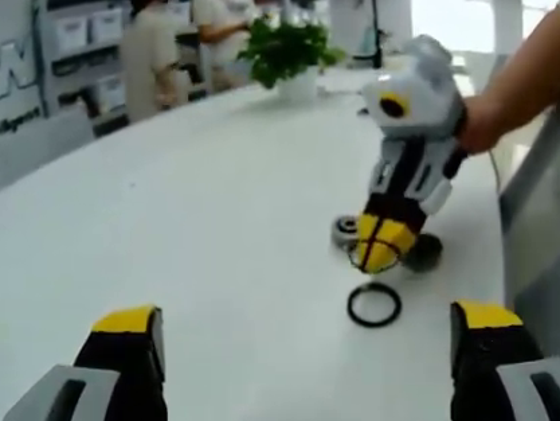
A straight line from the surface at (120, 97) to the surface at (341, 312) would be 2454 mm long.
The actual distance between the surface at (141, 295) and the surface at (306, 334) is close to 171 mm.
The real-world distance between the surface at (453, 163) and the surface at (109, 197) is approximately 536 mm.
The surface at (120, 97) lies at roughly 1982 mm from the camera.
The image puts the surface at (306, 334) at a depth of 213 mm.
The estimated depth of the surface at (282, 184) from the camera is 430 mm.
Of the surface at (341, 312) and the surface at (109, 197), the more remote from the camera is the surface at (109, 197).
